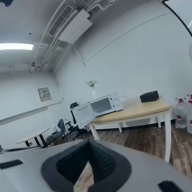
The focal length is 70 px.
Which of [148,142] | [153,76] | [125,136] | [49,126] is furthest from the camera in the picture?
[49,126]

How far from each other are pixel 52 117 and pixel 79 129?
1351mm

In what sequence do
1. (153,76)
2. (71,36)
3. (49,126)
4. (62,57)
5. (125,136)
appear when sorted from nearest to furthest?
(153,76)
(125,136)
(71,36)
(49,126)
(62,57)

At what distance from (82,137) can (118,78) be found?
6.553 feet

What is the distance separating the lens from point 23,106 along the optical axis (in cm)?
190.6

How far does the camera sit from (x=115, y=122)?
795mm

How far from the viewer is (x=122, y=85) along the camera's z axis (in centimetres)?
170.0

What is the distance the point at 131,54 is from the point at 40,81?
10.883 ft

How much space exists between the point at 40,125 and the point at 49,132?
426 mm

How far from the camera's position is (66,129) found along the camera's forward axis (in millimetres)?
2733

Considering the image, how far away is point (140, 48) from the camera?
4.399ft

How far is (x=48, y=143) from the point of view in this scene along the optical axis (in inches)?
83.25

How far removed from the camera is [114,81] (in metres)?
1.787

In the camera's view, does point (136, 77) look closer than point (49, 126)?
Yes

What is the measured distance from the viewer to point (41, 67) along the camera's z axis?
2.629m

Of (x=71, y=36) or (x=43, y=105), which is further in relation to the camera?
(x=43, y=105)

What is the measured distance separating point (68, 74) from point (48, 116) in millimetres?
1850

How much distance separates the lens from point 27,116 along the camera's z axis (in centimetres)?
192.0

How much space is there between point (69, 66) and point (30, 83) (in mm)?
1716

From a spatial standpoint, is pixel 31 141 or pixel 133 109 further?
pixel 31 141

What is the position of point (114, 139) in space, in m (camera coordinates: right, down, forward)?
(0.459, 1.010, 1.570)

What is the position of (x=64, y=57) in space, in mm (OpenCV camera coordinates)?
(-1256, -1601, 2695)

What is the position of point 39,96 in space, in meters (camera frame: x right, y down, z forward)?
(-2.197, 0.000, 2.463)
